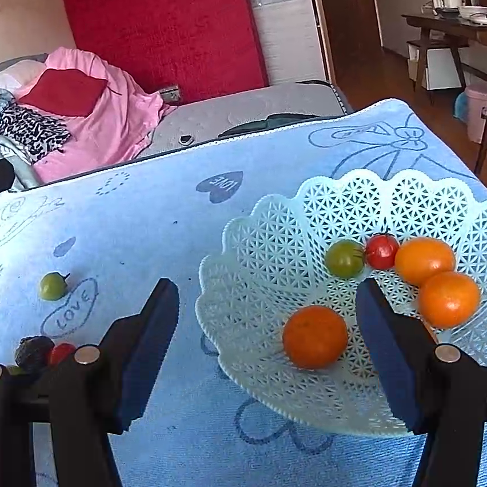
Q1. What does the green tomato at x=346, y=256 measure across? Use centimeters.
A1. Maybe 2.9 cm.

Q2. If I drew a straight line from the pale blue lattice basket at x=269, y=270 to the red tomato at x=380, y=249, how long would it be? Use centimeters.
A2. Roughly 8.2 cm.

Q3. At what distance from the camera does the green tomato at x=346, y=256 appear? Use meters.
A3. The camera is 0.244 m from the green tomato at x=346, y=256.

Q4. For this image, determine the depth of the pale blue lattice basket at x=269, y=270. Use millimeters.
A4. Its depth is about 250 mm.

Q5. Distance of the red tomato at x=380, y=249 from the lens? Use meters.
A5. 0.244 m, roughly.

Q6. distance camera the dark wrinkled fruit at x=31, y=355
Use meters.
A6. 0.215 m or so.

